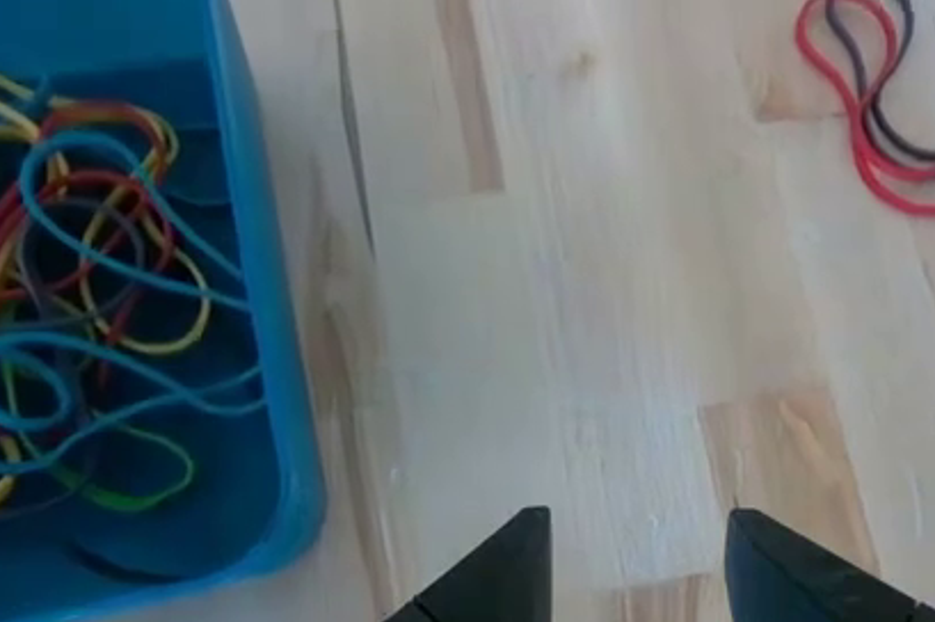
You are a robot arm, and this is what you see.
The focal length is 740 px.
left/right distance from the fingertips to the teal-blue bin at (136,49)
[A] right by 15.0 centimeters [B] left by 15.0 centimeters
[B]
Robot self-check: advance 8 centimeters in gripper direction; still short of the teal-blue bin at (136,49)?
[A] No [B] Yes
[B]
